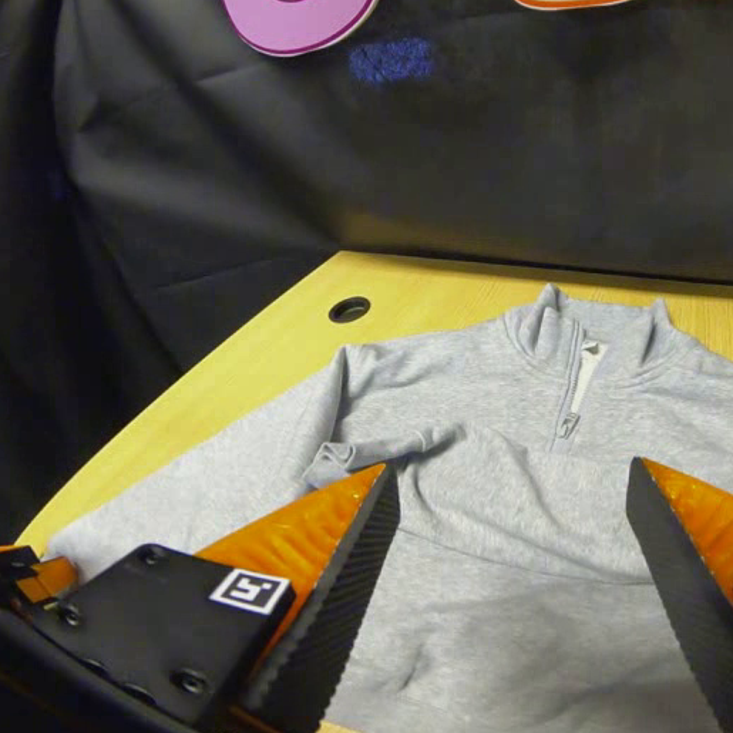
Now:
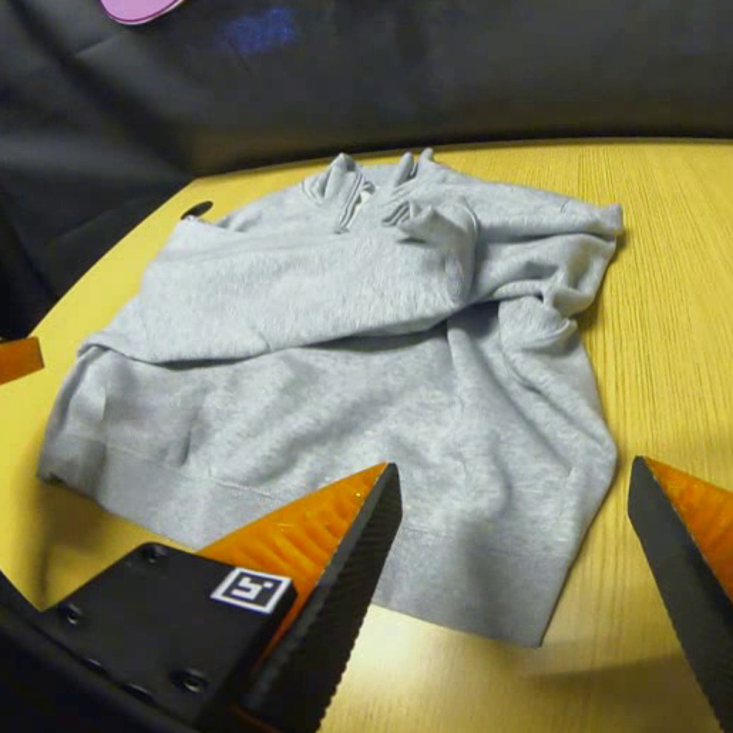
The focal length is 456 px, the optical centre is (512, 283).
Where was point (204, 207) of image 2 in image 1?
[358, 305]
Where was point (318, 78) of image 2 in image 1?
[525, 175]
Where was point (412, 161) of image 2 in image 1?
[654, 325]
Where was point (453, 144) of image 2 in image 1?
[677, 282]
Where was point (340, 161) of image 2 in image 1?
[549, 296]
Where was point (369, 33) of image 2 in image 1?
[605, 129]
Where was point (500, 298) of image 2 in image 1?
out of view
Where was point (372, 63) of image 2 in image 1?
[603, 169]
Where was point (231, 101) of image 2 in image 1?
[400, 180]
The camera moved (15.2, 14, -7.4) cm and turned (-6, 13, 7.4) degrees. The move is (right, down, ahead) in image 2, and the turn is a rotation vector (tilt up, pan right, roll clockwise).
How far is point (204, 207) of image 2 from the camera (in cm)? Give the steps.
Match in image 1: (358, 305)
Lens distortion: too large to triangulate
Depth by eye ≈ 56.8 cm
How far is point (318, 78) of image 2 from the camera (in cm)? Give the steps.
Match in image 1: (525, 175)
Lens distortion: too large to triangulate
Depth by eye ≈ 51.6 cm
